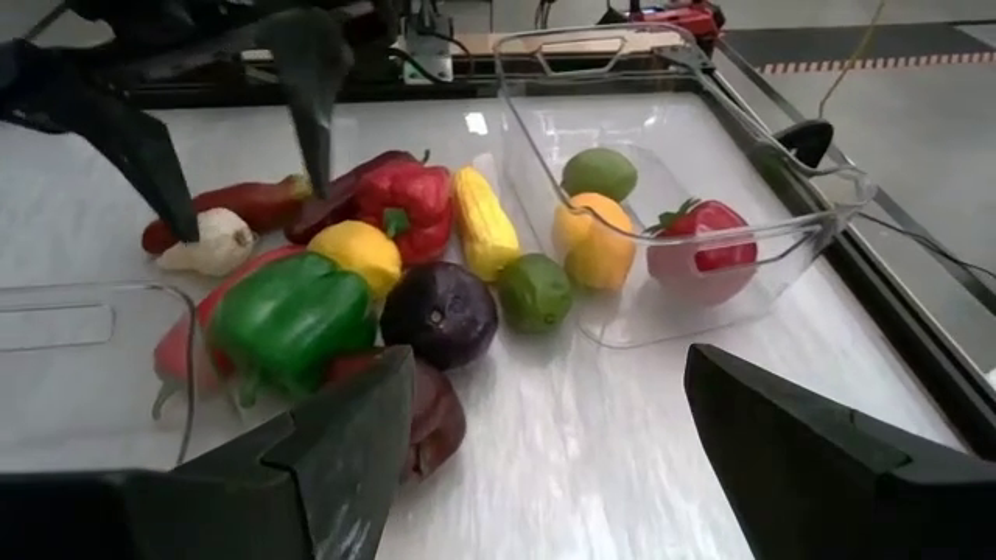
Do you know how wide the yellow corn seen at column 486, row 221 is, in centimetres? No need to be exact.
4 cm
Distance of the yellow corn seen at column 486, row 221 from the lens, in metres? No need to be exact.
0.36 m
